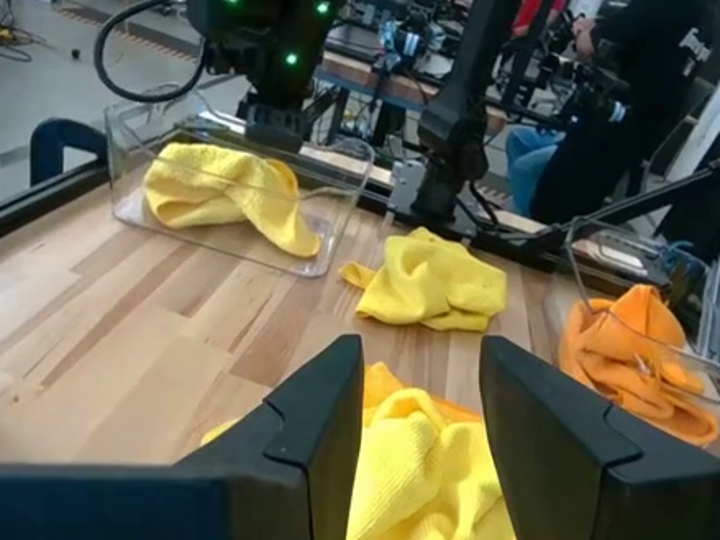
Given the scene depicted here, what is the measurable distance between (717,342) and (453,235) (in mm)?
341

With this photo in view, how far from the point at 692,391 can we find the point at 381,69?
149.9 centimetres

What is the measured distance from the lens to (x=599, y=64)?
1.606 m

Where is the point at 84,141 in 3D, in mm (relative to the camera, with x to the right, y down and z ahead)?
(-304, -142, 595)

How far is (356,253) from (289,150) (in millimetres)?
159

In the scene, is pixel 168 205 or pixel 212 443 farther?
pixel 168 205

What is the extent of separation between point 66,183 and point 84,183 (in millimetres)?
23

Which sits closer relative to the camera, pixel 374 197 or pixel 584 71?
pixel 374 197

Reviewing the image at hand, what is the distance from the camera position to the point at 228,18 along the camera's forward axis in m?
0.446

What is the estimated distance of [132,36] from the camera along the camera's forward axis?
14.640 feet

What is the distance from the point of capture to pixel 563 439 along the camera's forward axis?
0.220ft

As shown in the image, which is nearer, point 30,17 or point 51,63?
point 51,63

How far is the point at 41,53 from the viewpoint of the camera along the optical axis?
3.582 m

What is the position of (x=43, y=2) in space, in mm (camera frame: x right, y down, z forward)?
(-2621, -2217, 4459)

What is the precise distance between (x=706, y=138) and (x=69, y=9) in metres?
4.861

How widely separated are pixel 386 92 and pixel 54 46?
124.37 inches

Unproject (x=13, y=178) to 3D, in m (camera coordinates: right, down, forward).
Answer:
(-1.401, -0.373, 2.187)

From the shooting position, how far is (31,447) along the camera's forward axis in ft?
1.033

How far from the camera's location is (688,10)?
1.447 metres

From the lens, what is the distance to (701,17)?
1445 mm

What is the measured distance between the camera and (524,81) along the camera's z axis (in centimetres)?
215.0

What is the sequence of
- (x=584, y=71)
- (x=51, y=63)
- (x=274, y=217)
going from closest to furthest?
(x=274, y=217), (x=584, y=71), (x=51, y=63)

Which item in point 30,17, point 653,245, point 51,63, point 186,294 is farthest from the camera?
point 30,17
